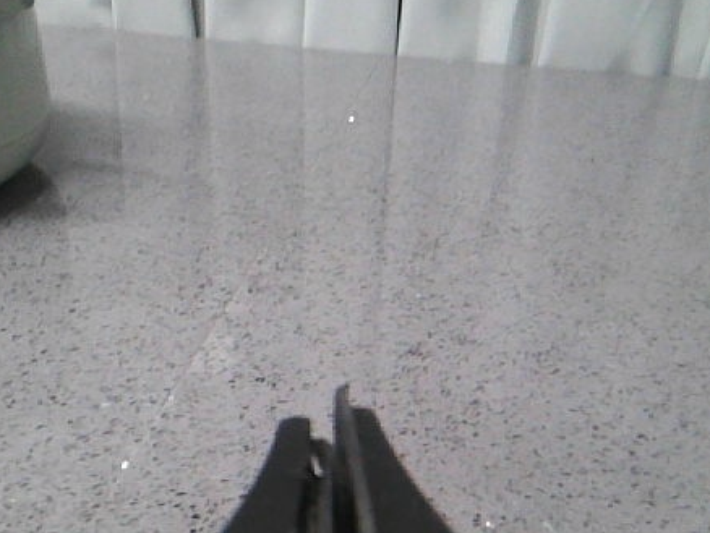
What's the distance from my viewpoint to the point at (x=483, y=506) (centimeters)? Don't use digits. Twenty-five centimetres.
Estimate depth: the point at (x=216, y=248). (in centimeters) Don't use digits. Thirty-nine centimetres.
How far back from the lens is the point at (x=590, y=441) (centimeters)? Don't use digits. Twenty-eight centimetres.
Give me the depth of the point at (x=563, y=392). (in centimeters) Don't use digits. Thirty centimetres.
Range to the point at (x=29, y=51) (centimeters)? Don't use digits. Forty centimetres.
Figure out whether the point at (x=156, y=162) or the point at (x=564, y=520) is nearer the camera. The point at (x=564, y=520).
